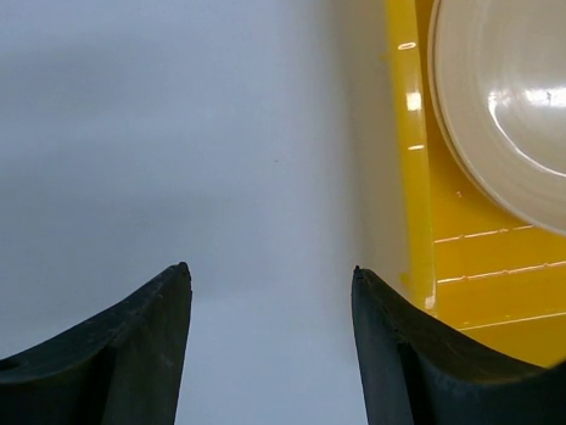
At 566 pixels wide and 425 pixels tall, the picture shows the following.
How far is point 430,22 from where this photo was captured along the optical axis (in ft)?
0.760

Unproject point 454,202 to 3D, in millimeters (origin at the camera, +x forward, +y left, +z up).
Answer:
(278, -101, 6)

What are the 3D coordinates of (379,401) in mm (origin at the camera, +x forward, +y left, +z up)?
(103, -21, -41)

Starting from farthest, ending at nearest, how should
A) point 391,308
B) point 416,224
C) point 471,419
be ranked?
1. point 416,224
2. point 391,308
3. point 471,419

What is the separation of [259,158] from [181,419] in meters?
0.178

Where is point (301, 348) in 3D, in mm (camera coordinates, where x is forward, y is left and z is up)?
(300, -12, -86)

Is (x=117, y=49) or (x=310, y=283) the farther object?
(x=310, y=283)

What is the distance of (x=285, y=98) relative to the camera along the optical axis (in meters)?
0.266

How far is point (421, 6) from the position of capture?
252 mm

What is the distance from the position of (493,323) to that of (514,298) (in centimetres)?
2.0

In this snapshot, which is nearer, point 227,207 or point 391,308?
point 391,308

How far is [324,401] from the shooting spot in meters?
0.309

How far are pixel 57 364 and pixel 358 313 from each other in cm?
8.0

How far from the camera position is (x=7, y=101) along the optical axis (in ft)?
0.869

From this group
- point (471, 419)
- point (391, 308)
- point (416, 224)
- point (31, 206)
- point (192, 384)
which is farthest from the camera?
point (192, 384)

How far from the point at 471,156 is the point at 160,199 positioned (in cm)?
17.4

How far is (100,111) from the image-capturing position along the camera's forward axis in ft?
0.875

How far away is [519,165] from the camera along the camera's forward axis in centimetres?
25.5

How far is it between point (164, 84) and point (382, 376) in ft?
0.698

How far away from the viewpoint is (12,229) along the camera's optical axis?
0.923ft

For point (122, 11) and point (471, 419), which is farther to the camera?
point (122, 11)

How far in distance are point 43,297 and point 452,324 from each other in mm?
253

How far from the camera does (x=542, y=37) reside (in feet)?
0.801
